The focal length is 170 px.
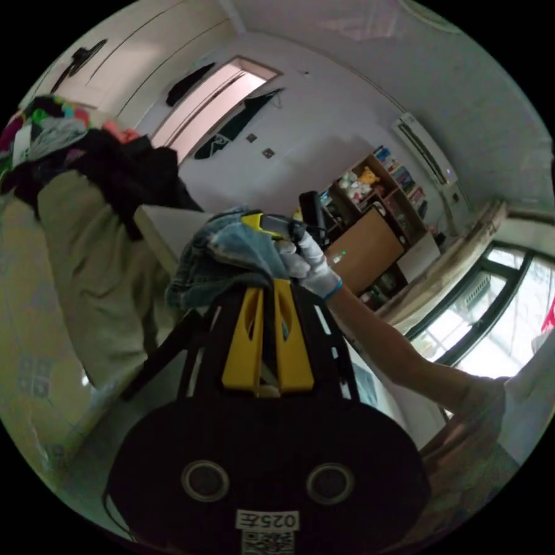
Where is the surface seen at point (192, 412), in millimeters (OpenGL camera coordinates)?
(-28, -44, -43)

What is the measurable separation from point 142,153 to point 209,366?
0.71 m

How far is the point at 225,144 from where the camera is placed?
5.225 ft

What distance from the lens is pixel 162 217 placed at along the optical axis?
0.22 m

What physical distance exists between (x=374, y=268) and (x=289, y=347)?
161.2cm

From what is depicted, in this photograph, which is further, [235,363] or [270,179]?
[270,179]

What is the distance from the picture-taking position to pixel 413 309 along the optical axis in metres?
1.10

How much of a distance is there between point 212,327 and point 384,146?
6.811 feet

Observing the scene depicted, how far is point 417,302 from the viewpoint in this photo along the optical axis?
110.1 centimetres

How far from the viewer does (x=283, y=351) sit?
0.07 metres

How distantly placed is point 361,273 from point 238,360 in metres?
1.58

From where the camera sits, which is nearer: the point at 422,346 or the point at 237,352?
the point at 237,352

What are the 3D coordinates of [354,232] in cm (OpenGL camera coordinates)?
(66.7, 39.3, -139.5)

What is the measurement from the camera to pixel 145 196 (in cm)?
36.9

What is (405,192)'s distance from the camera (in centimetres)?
131.9

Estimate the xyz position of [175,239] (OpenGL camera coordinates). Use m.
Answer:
(-0.143, 0.054, -0.217)

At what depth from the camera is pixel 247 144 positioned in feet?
5.18

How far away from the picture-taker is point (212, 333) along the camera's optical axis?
0.08 m

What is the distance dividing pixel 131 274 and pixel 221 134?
81.70 inches

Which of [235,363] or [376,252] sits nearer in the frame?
[235,363]

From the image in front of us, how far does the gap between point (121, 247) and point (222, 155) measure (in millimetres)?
1904
